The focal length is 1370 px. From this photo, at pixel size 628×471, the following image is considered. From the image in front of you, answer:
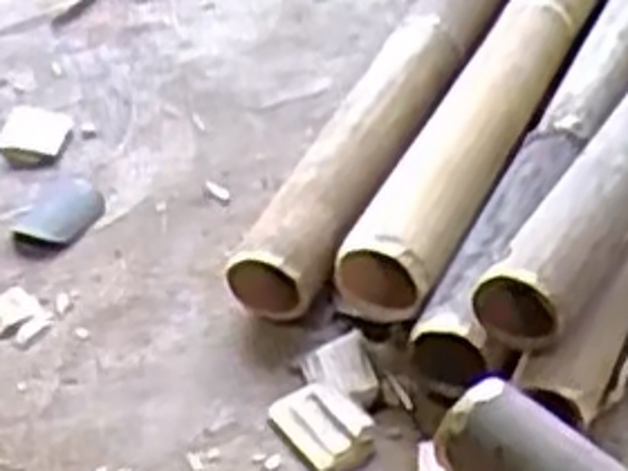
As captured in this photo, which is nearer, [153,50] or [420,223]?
[420,223]

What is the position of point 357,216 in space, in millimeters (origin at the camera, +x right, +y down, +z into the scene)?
(25, -11, 812)

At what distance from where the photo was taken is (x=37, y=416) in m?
0.770

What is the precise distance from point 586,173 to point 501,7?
27.6cm

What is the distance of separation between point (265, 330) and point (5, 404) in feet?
0.525

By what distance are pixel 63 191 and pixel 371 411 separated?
29.7 centimetres

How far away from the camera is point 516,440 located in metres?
0.652

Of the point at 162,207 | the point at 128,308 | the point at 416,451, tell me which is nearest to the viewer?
the point at 416,451

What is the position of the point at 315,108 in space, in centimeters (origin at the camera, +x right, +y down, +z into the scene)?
(0.1, -9.3, 101.5)

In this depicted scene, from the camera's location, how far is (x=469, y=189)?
0.852 m

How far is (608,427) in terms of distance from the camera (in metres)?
0.760

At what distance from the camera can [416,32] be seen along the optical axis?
100.6 centimetres

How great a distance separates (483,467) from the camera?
2.174 ft

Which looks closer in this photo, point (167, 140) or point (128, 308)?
point (128, 308)

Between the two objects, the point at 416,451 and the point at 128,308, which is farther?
the point at 128,308

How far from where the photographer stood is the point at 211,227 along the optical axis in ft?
2.955

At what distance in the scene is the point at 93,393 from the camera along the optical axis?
2.581 feet

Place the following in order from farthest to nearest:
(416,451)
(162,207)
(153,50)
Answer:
(153,50)
(162,207)
(416,451)

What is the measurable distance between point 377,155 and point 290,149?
123 millimetres

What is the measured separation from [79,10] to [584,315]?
56.2 cm

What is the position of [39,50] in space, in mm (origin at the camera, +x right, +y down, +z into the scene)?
(-219, -148, 1081)

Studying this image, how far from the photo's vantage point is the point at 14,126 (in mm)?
989

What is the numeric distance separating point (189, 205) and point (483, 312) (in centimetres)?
26.9
